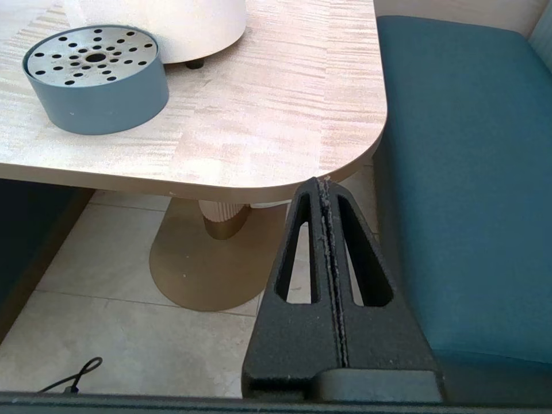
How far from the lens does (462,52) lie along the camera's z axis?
3.687 feet

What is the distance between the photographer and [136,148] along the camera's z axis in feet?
1.127

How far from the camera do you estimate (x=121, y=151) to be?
34.0 centimetres

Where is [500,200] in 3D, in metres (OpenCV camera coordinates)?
(0.450, -0.013, 0.727)

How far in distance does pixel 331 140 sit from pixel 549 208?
24.13 inches

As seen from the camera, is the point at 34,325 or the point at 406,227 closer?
the point at 406,227

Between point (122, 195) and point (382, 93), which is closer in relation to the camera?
point (382, 93)

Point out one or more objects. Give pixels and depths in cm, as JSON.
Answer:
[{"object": "drip tray", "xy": [96, 80], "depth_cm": 32.7}]

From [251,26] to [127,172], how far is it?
1.005 feet

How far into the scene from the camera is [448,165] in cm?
78.9

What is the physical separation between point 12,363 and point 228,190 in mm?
959

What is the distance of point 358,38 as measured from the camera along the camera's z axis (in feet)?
1.645

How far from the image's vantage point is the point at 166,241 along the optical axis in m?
1.162

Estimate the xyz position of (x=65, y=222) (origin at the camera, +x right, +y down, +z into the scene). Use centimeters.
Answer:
(-63.7, 4.8, 114.3)

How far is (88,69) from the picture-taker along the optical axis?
344 mm

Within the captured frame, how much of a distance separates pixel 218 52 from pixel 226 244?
0.763m

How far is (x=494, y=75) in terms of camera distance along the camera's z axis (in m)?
1.038

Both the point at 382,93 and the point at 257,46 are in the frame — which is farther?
the point at 257,46
